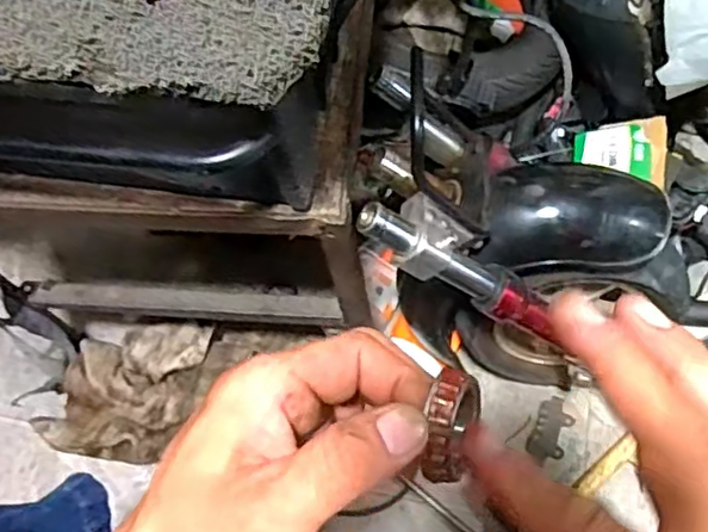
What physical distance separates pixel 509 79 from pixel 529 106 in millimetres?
110

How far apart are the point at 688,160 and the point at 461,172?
1.526 feet

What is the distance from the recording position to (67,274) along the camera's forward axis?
3.092 ft

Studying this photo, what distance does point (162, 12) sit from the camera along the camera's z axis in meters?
0.379

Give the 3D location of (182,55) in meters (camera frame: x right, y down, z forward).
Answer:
(-0.085, -0.108, 0.365)

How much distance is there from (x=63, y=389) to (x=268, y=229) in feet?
1.343

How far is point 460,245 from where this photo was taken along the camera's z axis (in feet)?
1.913

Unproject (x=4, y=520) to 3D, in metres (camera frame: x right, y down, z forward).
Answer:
(-0.174, 0.127, 0.377)

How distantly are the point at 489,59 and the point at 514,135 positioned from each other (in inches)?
4.73

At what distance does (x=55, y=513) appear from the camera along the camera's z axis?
0.391 meters

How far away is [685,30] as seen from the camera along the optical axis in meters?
0.793

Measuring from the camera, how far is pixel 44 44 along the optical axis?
37.9cm

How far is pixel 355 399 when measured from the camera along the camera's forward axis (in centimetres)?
28.4

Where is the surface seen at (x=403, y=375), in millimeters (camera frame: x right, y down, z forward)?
(20, 42, 277)

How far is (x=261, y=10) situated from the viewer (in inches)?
14.33

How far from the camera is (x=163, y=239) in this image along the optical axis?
953mm
